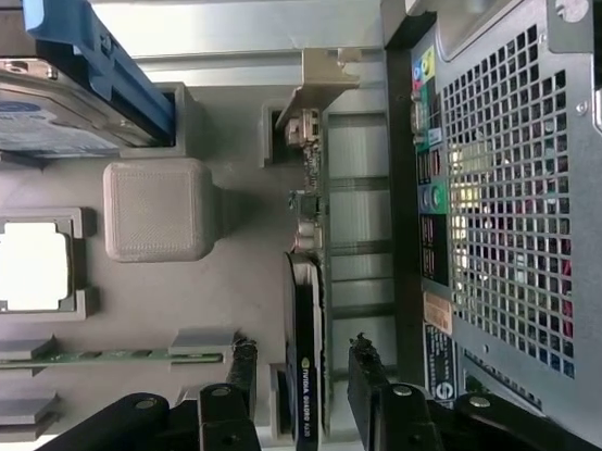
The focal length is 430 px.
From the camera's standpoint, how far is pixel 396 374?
265mm

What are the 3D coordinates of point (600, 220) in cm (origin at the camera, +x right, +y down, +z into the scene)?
(7.9, -0.1, 11.4)

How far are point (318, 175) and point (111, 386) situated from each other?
18.3cm

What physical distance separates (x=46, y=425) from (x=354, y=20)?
0.301m

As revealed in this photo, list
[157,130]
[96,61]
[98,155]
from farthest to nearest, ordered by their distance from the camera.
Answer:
1. [98,155]
2. [157,130]
3. [96,61]

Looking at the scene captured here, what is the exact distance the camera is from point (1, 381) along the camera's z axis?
0.247 meters

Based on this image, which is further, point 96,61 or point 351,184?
point 351,184

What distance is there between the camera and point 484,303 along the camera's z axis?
18.0cm

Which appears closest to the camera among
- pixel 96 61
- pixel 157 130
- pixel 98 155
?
pixel 96 61

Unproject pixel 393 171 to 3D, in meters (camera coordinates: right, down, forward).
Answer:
(0.053, -0.031, 0.250)

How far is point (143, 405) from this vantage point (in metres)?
0.096

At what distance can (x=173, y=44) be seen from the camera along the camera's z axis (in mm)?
257

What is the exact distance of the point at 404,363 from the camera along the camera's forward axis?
25.6cm

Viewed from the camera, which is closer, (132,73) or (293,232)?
(132,73)

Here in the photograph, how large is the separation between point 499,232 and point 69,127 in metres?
0.176

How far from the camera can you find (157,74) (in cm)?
25.7

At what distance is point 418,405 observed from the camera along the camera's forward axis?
0.098 metres

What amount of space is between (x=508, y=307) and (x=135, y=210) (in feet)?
0.447

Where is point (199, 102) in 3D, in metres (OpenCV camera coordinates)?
(-0.060, -0.073, 0.252)

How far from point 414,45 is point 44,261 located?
24.0 cm

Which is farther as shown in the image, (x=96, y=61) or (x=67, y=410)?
(x=67, y=410)

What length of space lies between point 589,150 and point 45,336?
0.278 meters

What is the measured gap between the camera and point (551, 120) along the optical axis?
0.435 ft
